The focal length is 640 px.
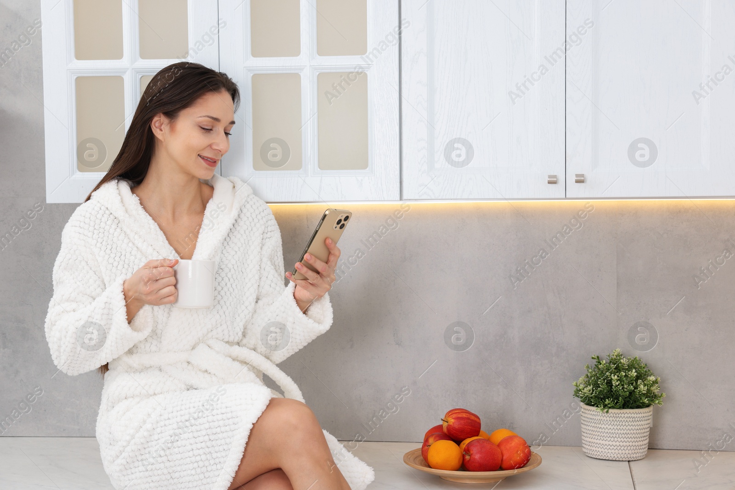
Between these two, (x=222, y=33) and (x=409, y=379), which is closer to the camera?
(x=222, y=33)

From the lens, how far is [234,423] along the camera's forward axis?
1185 mm

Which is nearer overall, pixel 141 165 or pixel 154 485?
pixel 154 485

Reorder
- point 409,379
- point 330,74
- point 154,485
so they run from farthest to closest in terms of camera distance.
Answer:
point 409,379, point 330,74, point 154,485

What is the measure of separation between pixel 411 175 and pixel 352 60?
298 millimetres

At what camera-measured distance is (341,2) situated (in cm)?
147

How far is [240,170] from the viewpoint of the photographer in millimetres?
1515

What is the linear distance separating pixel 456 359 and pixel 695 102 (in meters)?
0.86

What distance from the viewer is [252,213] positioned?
1.51 metres

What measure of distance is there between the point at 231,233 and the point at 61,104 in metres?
0.52

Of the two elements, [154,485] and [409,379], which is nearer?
[154,485]

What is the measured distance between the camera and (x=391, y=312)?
1761 mm

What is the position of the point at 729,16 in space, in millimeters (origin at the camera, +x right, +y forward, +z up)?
(779, 1368, 492)

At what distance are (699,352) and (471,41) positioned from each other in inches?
39.6

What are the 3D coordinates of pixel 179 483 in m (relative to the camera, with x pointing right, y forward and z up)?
(-0.36, 1.22, -0.46)

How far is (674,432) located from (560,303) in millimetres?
448

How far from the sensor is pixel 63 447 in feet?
5.78

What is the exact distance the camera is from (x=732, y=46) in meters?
1.37

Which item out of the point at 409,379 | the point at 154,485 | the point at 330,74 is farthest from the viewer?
the point at 409,379

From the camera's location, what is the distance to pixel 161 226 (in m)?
1.46

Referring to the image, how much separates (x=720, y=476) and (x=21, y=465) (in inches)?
66.9

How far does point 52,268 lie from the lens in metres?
1.84

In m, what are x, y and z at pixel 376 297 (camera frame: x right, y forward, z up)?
(0.03, 1.76, -0.15)
